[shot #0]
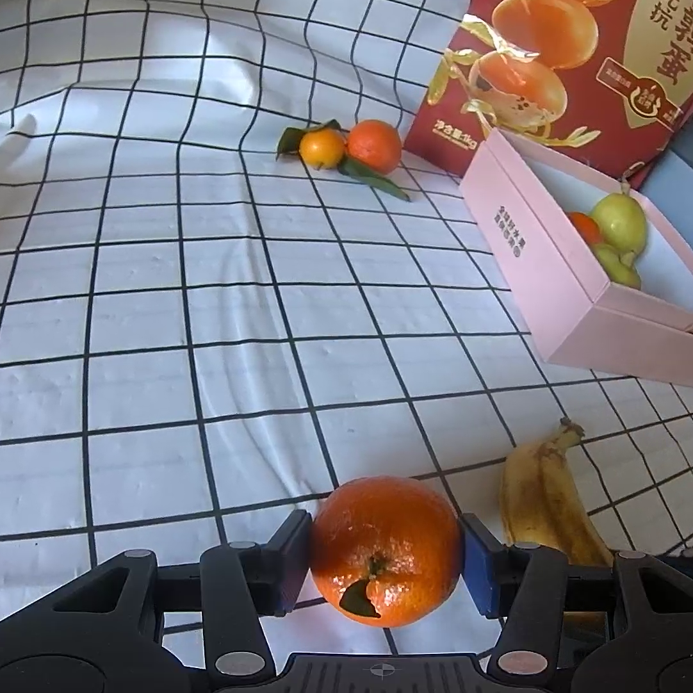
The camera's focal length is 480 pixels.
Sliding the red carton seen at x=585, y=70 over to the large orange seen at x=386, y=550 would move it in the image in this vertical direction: down.
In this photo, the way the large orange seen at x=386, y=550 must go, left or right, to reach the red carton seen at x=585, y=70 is right.
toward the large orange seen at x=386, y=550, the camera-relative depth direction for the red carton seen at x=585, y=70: closer
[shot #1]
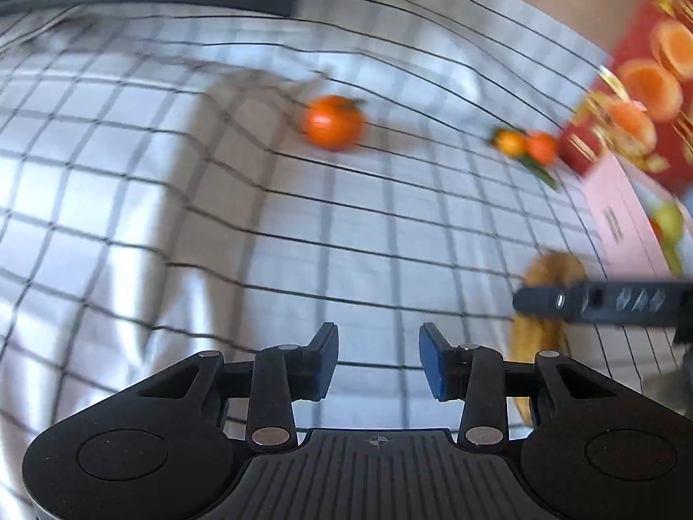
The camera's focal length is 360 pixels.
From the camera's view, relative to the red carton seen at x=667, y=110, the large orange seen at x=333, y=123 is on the left.
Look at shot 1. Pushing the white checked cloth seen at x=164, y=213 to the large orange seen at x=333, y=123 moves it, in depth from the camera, farther
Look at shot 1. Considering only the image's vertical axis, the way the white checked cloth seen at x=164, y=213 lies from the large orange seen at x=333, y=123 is down.
